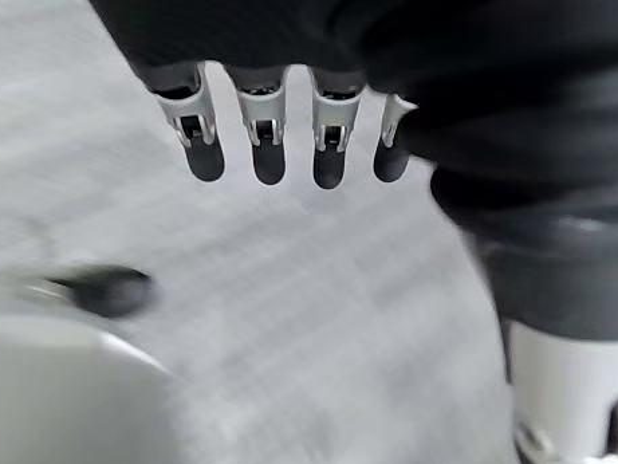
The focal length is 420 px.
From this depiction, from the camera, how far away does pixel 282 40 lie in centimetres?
8.1

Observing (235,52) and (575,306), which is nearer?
(575,306)

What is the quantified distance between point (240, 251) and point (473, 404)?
1.710 feet

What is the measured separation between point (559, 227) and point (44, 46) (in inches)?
28.81

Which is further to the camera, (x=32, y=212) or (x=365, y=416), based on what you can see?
(x=365, y=416)

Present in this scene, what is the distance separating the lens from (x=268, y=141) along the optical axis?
7.78 inches

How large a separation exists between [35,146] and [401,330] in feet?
2.019

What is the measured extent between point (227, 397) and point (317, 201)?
340mm

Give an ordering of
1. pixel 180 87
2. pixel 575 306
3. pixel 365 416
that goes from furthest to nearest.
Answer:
pixel 365 416 → pixel 180 87 → pixel 575 306

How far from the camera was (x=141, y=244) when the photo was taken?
1.983 feet

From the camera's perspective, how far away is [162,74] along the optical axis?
115 millimetres

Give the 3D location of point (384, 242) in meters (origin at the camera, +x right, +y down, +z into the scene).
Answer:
(0.136, 0.019, 0.743)

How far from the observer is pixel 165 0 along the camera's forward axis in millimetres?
76

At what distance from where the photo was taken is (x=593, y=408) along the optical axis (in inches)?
2.72

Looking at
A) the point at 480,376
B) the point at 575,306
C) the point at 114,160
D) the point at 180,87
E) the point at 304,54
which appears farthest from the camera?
the point at 480,376

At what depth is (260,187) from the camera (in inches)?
26.74

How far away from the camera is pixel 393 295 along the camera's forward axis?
0.730 metres

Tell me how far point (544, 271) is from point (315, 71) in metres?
0.093

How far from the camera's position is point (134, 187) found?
2.018 feet

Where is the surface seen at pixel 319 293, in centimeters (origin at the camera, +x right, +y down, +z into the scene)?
(1.8, 10.1, 68.3)

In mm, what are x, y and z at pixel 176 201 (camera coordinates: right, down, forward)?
(-194, -43, 631)

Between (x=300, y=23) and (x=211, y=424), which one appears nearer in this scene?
(x=300, y=23)

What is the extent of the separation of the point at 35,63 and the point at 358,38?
0.689 meters
